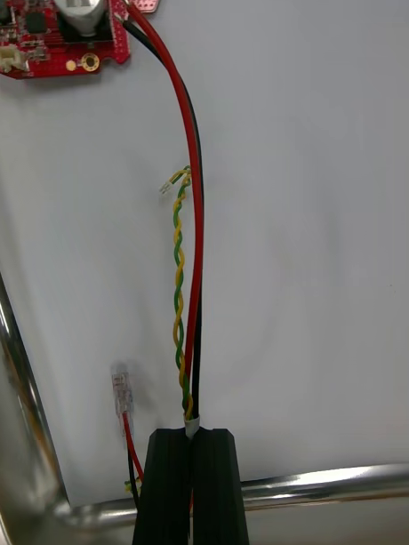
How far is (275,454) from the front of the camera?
17.0 cm

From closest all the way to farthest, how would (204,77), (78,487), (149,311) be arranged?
(204,77)
(149,311)
(78,487)

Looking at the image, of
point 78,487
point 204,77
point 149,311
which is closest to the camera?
point 204,77

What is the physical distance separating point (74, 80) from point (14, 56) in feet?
0.068

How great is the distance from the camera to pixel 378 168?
0.138 m

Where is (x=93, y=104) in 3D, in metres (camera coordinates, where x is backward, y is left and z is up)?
(-0.131, 0.042, 0.064)

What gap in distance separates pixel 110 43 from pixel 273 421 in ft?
0.562

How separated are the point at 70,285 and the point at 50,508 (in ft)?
0.367

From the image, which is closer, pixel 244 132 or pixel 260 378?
pixel 244 132

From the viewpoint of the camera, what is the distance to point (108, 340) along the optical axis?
0.155m

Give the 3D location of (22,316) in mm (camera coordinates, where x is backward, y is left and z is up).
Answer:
(-152, 80, -19)

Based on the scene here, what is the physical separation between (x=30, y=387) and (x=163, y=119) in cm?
13.2

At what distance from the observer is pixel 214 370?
6.25 inches

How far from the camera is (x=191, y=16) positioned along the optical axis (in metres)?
0.124

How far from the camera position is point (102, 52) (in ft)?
0.402

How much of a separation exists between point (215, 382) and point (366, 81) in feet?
0.448

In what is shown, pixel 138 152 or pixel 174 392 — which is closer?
pixel 138 152

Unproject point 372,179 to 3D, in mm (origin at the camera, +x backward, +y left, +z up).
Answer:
(-139, -66, 37)

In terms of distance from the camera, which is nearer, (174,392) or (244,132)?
(244,132)

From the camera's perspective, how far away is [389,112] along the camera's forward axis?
13.3 cm

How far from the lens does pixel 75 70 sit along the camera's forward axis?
12.3 centimetres

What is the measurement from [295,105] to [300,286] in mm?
72

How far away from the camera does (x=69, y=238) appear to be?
14.4 centimetres
